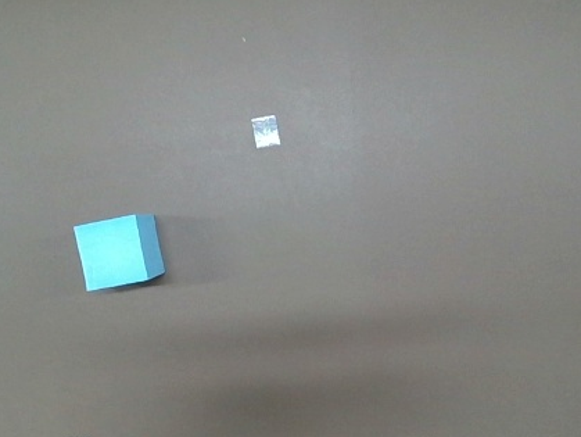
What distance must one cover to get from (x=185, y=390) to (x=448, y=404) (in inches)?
10.86

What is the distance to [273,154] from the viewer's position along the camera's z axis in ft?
1.80

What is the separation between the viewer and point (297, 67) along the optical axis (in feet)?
1.80

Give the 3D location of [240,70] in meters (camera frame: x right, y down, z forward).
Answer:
(-0.051, -0.149, 0.548)

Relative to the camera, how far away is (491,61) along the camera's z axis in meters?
0.54

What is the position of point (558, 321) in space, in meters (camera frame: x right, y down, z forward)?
(0.275, 0.106, 0.546)

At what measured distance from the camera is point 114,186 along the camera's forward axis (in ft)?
1.82

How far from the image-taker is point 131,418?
557mm

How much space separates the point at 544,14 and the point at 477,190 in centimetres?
18.5

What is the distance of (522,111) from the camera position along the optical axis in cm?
54.4

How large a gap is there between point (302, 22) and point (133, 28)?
0.17 m

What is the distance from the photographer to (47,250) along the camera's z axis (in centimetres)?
55.6

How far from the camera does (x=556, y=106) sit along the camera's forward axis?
21.37 inches

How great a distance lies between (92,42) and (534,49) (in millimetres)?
443

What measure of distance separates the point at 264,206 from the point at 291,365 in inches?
6.60

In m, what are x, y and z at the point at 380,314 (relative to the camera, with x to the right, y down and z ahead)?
(0.092, 0.099, 0.549)

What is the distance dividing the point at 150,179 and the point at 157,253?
0.252 feet

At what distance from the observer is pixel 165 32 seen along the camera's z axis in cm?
54.9
